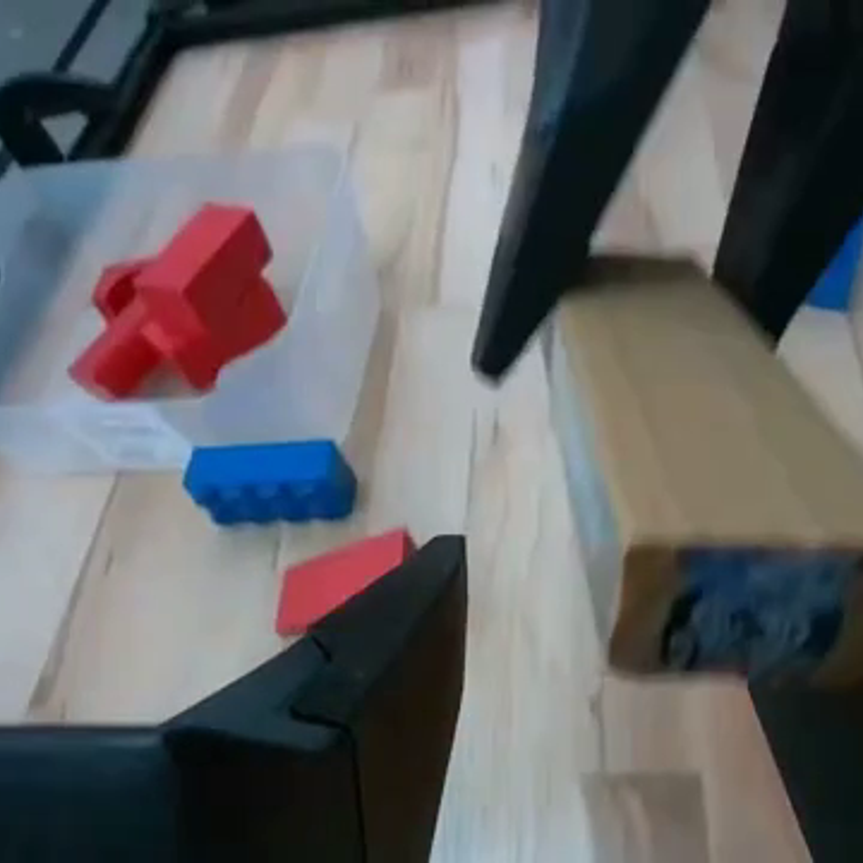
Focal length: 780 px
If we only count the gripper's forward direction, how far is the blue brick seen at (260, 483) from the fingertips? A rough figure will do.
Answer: 20 cm.
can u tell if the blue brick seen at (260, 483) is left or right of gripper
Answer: Left.
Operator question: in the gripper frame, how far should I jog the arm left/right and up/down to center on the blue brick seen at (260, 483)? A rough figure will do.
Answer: Left 12 cm and down 7 cm.
